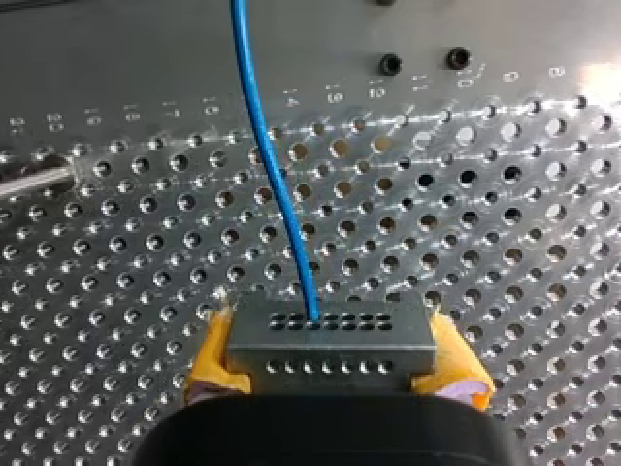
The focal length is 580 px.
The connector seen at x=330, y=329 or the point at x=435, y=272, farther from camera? the point at x=435, y=272
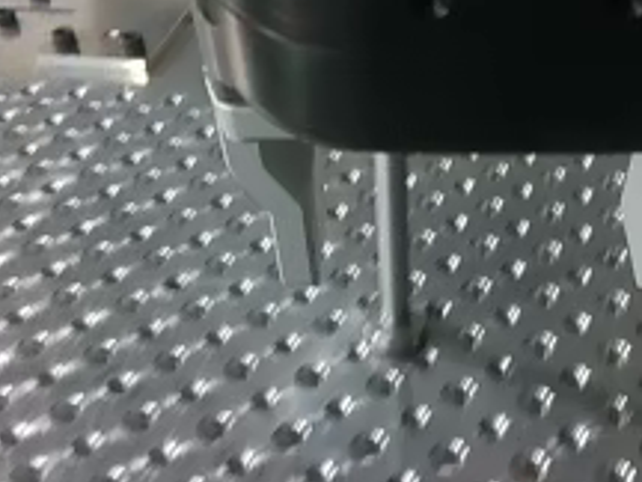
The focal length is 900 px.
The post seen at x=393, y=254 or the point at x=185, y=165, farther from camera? the point at x=185, y=165
